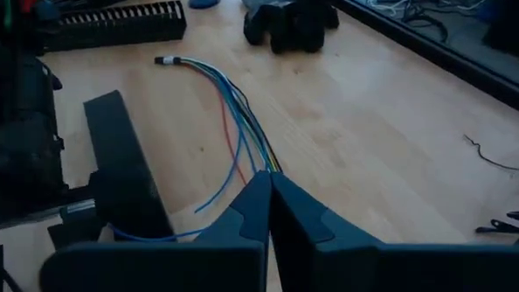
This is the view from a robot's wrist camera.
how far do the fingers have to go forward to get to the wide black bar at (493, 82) In the pointing direction, the distance still to close between the jaws and the wide black bar at (493, 82) is 246 millimetres.
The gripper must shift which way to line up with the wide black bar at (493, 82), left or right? With the gripper as reference, the wide black bar at (493, 82) sits to the right.
